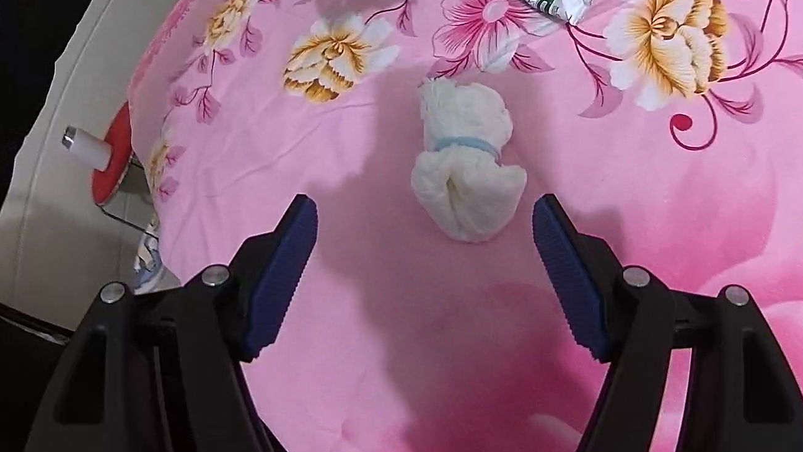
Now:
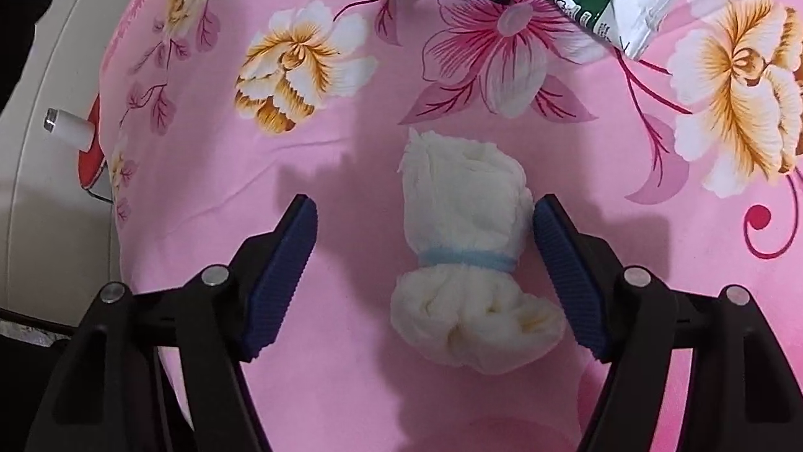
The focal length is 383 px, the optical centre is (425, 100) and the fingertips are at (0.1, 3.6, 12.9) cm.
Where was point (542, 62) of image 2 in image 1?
[516, 37]
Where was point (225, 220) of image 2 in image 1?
[277, 173]
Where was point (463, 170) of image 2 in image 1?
[463, 94]
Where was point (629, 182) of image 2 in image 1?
[579, 105]
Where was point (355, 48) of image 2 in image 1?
[382, 41]
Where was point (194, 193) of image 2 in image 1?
[245, 158]
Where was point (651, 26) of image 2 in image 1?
[586, 3]
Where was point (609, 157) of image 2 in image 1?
[564, 91]
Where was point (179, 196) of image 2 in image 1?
[230, 163]
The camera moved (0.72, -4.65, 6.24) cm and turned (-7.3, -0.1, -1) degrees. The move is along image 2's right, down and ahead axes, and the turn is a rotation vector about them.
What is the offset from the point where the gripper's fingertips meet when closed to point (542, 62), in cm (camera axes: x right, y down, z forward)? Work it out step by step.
In image 1: (516, 37)
Lens distortion: small
Corrected for the turn = (516, 37) rotated by (7.3, 0.1, 1) degrees = (521, -13)
Disparity in y = -13 - 62 = -75 px
Pixels from centre = -13 - 100 = -113 px
Depth = (focal length × move down - pixels from centre × move ahead) / disparity = (383 × (-4.65) - (-113) × 6.24) / (-75) = (-1780.95 - (-705.12)) / (-75) = -1075.83 / (-75) = 14.3 cm
Right of the camera ≈ 4.6 cm
Down from the camera ≈ -1.4 cm
From the fingertips = (right, down, depth) - fingertips = (4.6, -1.4, 14.3) - (0.1, 3.6, 12.9) = (4.5, -5.0, 1.4) cm
Between the fingers? no
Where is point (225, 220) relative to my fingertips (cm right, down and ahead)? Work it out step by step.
In image 1: (277, 173)
Lens distortion: too large to triangulate
Depth ≈ 17.0 cm
Right of the camera ≈ -10.3 cm
Down from the camera ≈ 6.2 cm
From the fingertips = (right, down, depth) - fingertips = (-10.3, 6.2, 17.0) - (0.1, 3.6, 12.9) = (-10.4, 2.6, 4.1) cm
Between the fingers? no
